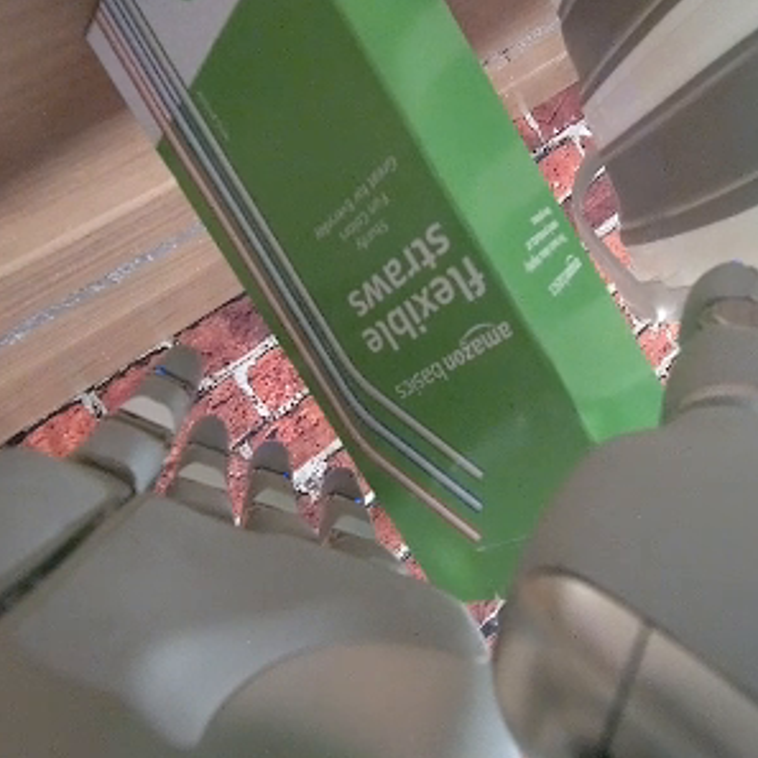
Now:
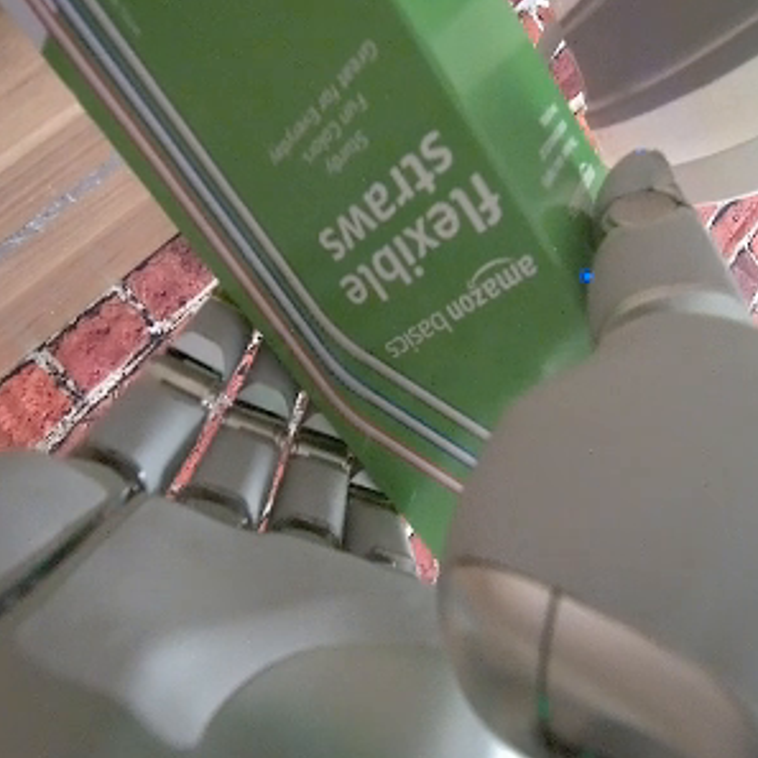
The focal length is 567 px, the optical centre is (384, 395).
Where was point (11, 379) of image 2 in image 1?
[58, 415]
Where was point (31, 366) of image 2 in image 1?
[78, 406]
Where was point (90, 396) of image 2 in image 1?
hidden
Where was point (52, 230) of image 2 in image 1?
[127, 283]
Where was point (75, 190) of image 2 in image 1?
[154, 250]
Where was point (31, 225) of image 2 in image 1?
[112, 276]
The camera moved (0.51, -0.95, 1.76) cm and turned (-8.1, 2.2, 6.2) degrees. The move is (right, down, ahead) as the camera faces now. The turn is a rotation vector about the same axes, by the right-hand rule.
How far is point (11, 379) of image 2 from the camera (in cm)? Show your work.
Match in image 1: (58, 415)
Lens distortion: small
Without the rotation = (58, 415) rotated by (8.1, -2.2, -6.2) degrees = (28, 372)
Parallax in x = 28 - 11 = 17 px
Pixels from centre = 28 - 384 = -356 px
Depth = (focal length * move right - pixels from centre * move ahead) / parallax = (567 * 0.51 - (-356) * 1.76) / 17 = (289.17 - (-626.56)) / 17 = 915.73 / 17 = 53.9 cm
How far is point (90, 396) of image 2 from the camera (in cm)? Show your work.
Match in image 1: hidden, so can't triangulate
Estimated depth: about 55.4 cm
